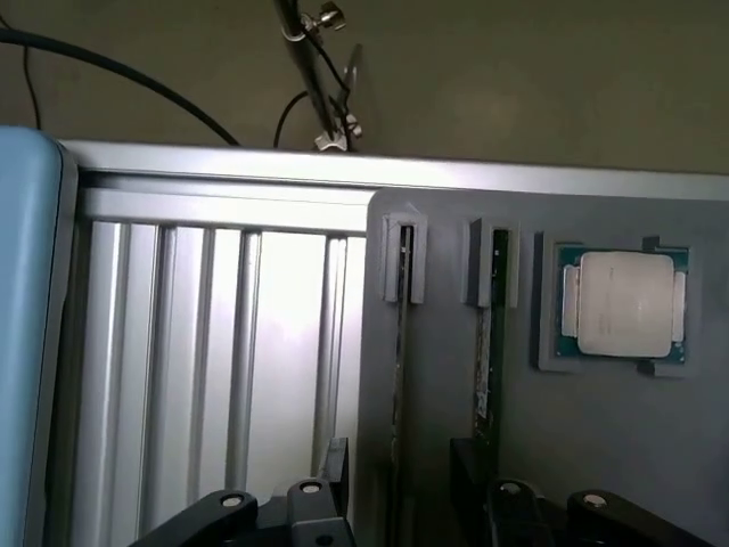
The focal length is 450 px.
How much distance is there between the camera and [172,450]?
0.207 meters

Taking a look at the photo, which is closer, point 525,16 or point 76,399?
point 76,399

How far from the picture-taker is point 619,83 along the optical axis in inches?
40.80

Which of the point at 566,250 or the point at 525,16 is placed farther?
the point at 525,16

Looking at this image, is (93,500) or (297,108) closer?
(93,500)

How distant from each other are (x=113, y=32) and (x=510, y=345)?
4.171 feet

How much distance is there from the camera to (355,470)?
195mm

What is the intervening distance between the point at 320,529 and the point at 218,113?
3.659 ft

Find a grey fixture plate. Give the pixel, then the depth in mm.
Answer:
(615, 457), 192 mm

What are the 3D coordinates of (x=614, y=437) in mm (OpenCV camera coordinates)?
(108, 68, 192)

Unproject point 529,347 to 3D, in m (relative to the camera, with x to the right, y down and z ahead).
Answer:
(0.071, 0.029, 0.193)

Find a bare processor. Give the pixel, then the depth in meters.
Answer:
(622,302), 0.179 meters

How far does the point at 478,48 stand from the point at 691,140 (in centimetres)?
53.6

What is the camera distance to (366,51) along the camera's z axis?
1.052m

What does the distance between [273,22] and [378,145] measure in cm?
39.4

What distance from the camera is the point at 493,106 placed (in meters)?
1.041

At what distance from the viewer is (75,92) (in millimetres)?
1076

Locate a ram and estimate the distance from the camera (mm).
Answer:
(498, 331), 173 mm

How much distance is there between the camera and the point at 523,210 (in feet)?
0.637

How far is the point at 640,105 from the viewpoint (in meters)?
1.032
